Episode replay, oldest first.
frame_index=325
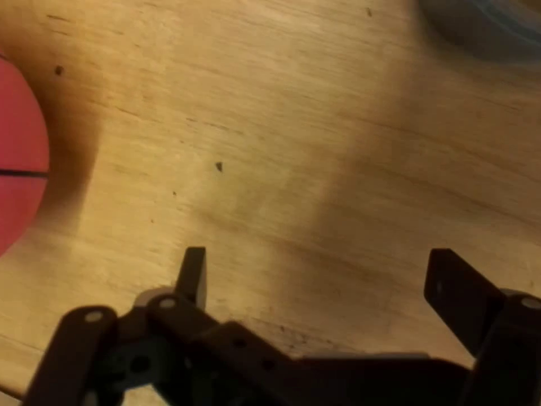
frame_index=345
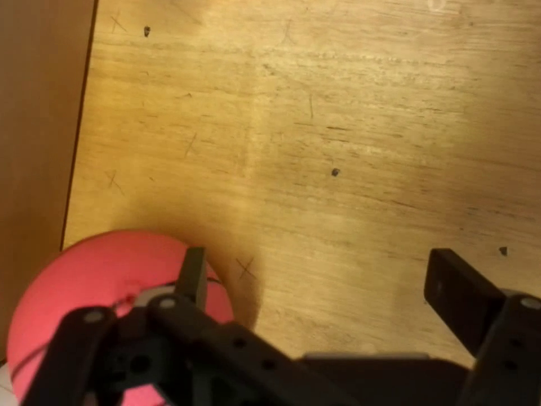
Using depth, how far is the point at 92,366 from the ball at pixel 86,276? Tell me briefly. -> Best guess: 11.0 cm.
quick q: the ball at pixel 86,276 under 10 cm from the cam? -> No
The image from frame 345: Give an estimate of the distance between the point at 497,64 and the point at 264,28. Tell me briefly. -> ~11.7 cm
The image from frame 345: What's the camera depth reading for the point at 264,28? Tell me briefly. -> Around 23.0 cm.
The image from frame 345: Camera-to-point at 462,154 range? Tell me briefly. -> 21.4 cm.
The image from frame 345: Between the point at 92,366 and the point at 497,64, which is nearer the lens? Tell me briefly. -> The point at 92,366.
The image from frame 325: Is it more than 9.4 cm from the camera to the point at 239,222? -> Yes
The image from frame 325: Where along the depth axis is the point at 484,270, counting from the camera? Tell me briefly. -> Estimated at 20.3 cm.
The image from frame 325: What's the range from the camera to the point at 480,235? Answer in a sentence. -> Its depth is about 20.0 cm.
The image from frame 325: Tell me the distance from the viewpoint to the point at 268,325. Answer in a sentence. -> The depth is 22.3 cm.
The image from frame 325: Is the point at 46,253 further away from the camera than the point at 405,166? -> Yes
